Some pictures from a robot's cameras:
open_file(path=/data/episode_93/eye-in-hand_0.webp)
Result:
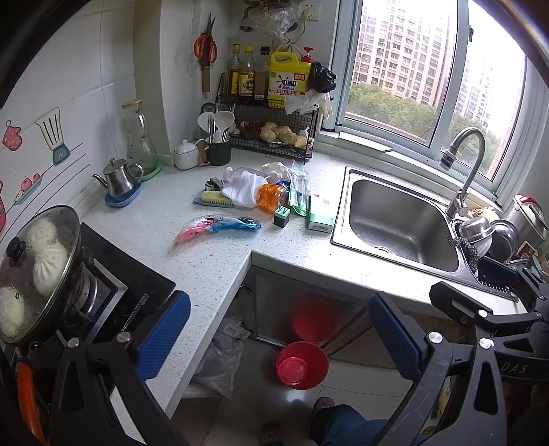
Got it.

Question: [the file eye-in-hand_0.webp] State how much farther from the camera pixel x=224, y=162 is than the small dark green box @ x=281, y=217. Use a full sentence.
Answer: The depth gap between the small dark green box @ x=281, y=217 and the farther pixel x=224, y=162 is 7.8 inches.

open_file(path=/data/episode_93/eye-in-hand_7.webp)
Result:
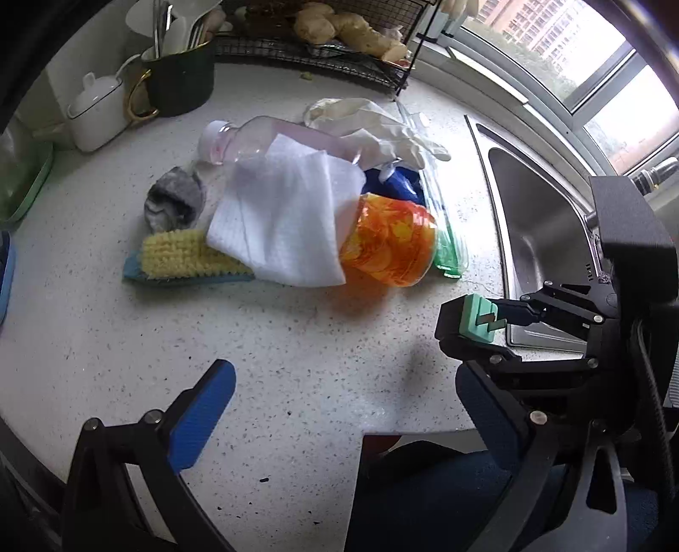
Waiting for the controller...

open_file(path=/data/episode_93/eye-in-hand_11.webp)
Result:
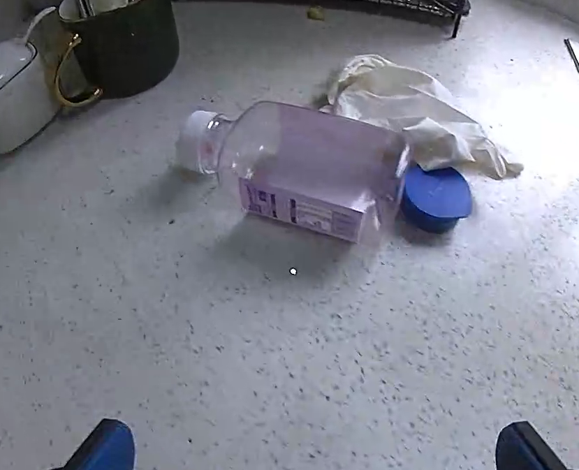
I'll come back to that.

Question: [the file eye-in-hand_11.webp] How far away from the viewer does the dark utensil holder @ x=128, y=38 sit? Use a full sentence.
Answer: The z-distance from the camera to the dark utensil holder @ x=128, y=38 is 12.2 inches.

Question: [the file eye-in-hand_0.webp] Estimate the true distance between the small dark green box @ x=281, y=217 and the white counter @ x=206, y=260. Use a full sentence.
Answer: A string stretched from the small dark green box @ x=281, y=217 to the white counter @ x=206, y=260 would measure 7.2 inches.

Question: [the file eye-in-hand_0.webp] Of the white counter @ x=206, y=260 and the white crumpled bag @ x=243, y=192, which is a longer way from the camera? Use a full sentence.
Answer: Comparing the white crumpled bag @ x=243, y=192 and the white counter @ x=206, y=260, the more distant object is the white crumpled bag.

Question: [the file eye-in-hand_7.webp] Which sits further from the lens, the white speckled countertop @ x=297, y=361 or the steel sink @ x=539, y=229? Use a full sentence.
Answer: Of the steel sink @ x=539, y=229 and the white speckled countertop @ x=297, y=361, the more distant from the viewpoint is the steel sink.

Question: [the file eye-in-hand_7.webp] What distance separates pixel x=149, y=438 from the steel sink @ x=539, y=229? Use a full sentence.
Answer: As the crow flies, pixel x=149, y=438 to the steel sink @ x=539, y=229 is 30.3 inches.

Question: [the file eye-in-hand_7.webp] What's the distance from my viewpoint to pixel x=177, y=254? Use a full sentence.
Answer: Along the camera's viewing axis, pixel x=177, y=254 is 6.4 inches out.

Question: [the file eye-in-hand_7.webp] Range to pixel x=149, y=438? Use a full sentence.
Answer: From the lens, pixel x=149, y=438 is about 2.1 inches away.

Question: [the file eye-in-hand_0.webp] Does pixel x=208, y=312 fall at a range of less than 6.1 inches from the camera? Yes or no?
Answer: no

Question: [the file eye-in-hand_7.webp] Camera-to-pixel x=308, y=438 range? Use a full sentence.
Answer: The z-distance from the camera to pixel x=308, y=438 is 7.0 inches.

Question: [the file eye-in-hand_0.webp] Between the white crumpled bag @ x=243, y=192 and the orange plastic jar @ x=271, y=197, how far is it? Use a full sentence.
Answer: Going straight from the orange plastic jar @ x=271, y=197 to the white crumpled bag @ x=243, y=192 covers 2.9 inches.

